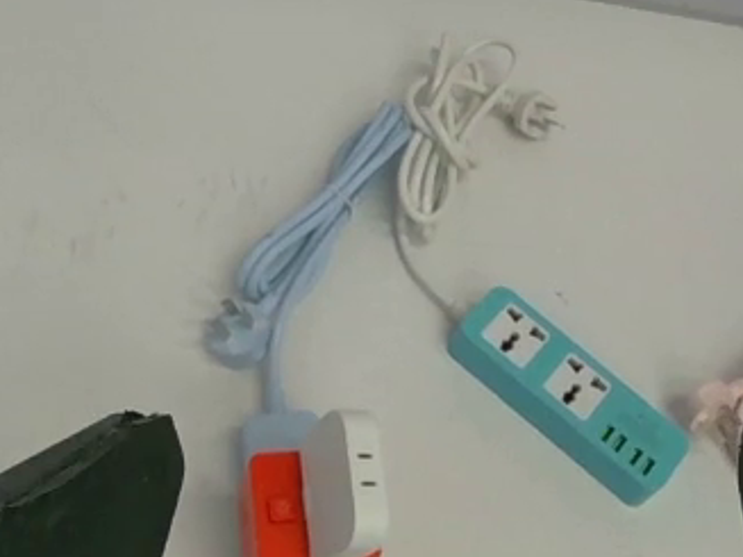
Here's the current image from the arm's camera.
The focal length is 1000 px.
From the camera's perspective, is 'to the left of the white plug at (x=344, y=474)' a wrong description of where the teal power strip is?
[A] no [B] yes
[B]

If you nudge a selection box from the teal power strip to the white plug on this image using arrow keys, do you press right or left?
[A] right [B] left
[B]

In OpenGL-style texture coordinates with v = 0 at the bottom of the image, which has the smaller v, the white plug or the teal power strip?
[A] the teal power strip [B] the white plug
[B]

